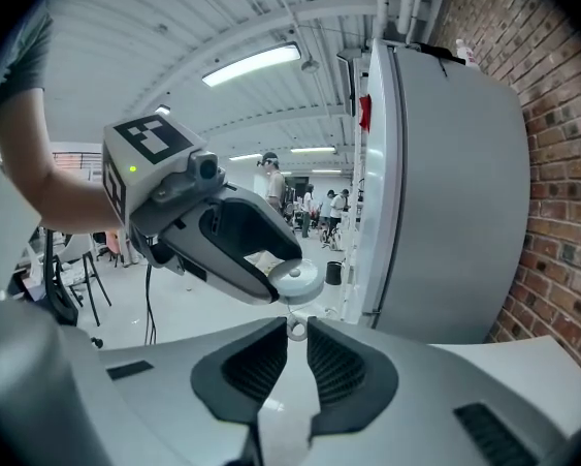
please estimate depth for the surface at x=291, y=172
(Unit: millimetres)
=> 4902
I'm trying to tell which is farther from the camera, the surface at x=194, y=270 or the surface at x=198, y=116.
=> surface at x=198, y=116
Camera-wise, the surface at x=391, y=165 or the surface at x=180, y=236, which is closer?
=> surface at x=180, y=236
